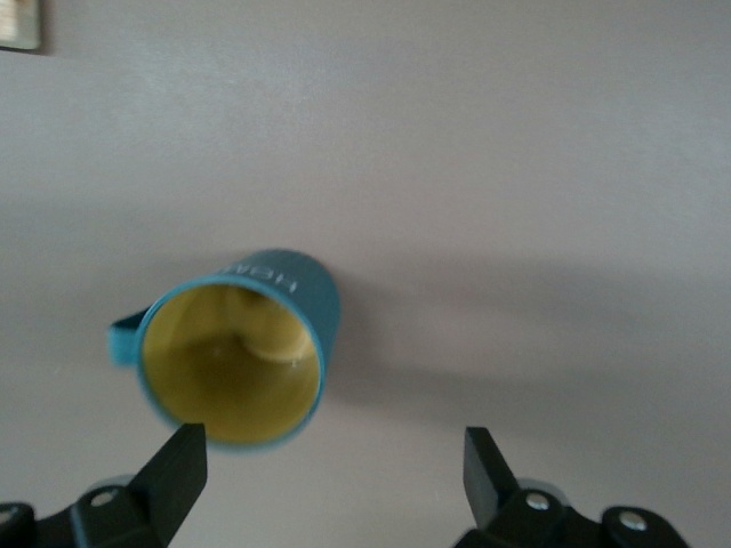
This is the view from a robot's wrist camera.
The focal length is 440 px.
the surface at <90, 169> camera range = 27cm
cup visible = Yes
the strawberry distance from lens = Strawberry not found
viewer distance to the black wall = Black wall not found
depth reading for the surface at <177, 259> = 28cm
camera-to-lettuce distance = Not in this picture
